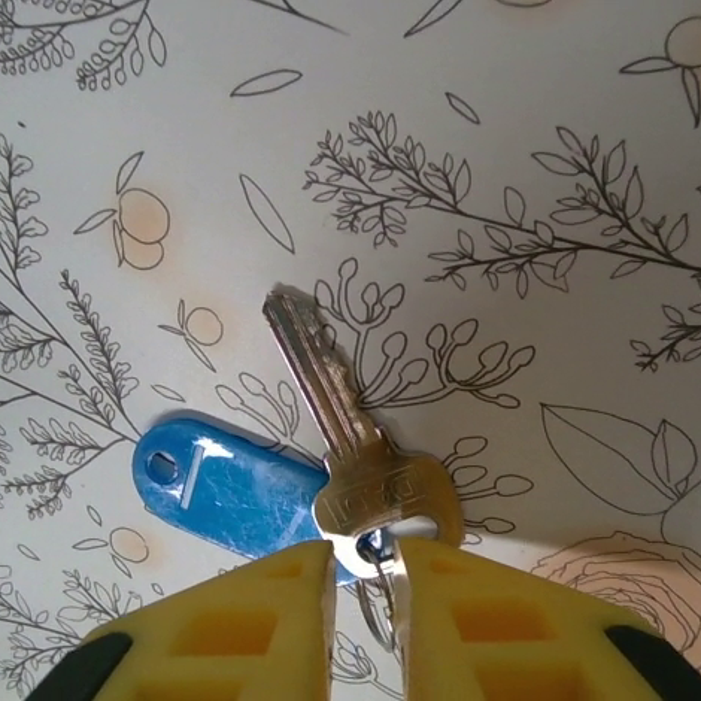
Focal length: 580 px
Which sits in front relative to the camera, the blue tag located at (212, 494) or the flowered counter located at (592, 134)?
the flowered counter
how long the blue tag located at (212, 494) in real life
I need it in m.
approximately 0.038 m
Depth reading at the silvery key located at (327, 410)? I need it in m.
approximately 0.098 m
